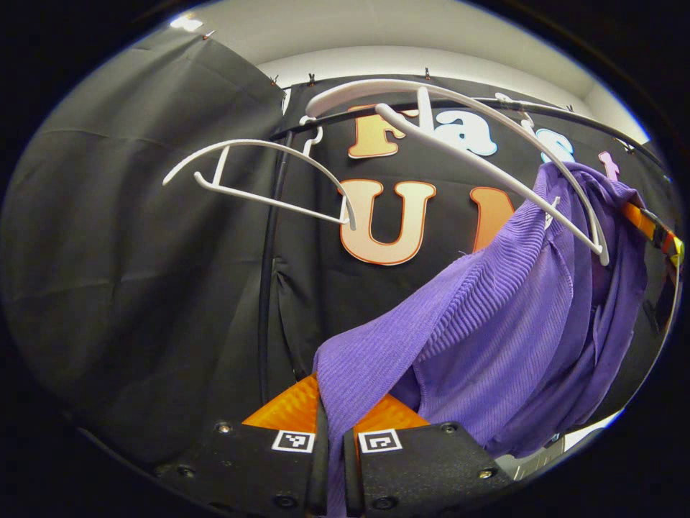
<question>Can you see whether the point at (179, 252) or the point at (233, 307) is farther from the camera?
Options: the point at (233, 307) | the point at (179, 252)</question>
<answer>the point at (233, 307)</answer>
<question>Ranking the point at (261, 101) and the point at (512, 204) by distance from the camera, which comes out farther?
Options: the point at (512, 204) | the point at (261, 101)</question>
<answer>the point at (261, 101)</answer>
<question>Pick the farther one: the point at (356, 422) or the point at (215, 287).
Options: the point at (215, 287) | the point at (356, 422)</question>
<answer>the point at (215, 287)</answer>
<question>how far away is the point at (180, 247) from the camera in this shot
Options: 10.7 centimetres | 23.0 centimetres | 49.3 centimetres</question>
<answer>49.3 centimetres</answer>
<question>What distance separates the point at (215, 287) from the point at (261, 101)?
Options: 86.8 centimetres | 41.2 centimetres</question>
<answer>86.8 centimetres</answer>
